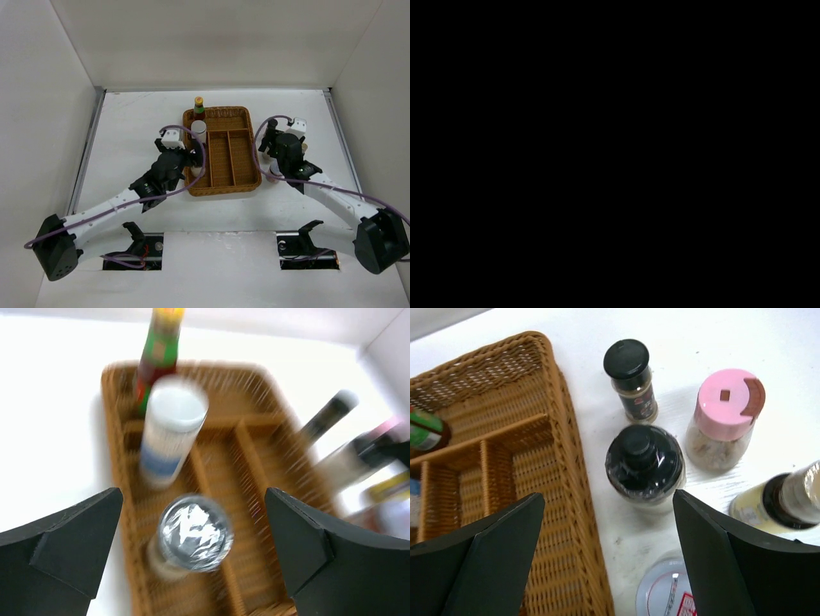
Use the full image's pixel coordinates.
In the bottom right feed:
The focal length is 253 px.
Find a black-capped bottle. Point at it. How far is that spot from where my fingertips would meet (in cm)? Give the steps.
Where the fingertips would meet: pixel (607, 496), depth ~ 14.9 cm
Black-capped bottle: pixel (644, 465), depth ~ 16.8 cm
Forward = object depth - fingertip depth = 16.8 - 14.9 = 1.9 cm
Right of the fingertips ~ 2.4 cm
Down from the fingertips ~ -1.8 cm
Total distance = sqrt(forward**2 + right**2 + down**2) = sqrt(1.9**2 + 2.4**2 + (-1.8)**2) = 3.6 cm
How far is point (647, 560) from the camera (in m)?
0.268
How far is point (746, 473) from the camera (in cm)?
26.8
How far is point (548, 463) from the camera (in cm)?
32.2
